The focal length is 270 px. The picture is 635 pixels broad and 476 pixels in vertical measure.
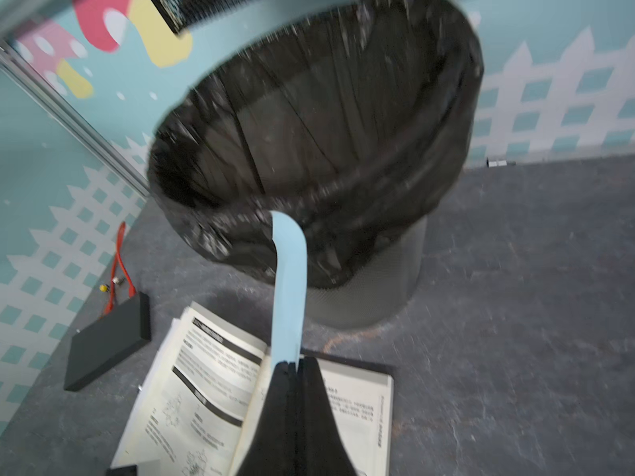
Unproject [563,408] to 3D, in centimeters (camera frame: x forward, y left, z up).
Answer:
(29.6, -24.5, -16.0)

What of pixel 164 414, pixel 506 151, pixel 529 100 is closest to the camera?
pixel 164 414

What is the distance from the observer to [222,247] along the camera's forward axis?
0.547 ft

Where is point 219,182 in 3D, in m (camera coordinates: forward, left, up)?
(0.303, 0.116, 0.061)

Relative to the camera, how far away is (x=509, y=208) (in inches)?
16.97

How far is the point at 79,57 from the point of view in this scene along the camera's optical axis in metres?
0.471

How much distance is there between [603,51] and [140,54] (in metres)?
0.683

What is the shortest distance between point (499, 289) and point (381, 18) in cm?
33.2

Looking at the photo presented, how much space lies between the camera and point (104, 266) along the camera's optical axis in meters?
0.667

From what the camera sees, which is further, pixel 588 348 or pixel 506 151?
pixel 506 151

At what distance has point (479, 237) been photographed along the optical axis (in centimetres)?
41.8

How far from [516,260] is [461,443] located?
0.742ft

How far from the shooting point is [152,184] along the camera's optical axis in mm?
204

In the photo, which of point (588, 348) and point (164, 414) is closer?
point (588, 348)

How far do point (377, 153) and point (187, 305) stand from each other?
0.473 metres

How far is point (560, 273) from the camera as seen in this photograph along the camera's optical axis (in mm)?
365

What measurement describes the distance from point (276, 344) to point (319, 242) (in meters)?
0.085

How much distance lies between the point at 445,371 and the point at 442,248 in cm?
16.2

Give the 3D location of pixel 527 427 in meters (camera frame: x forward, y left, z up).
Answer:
(0.295, -0.211, -0.179)

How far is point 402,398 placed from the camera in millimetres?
333

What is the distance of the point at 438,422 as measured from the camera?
0.313 metres

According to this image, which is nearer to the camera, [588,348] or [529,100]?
[588,348]

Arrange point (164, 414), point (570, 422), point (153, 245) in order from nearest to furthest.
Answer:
point (570, 422) < point (164, 414) < point (153, 245)
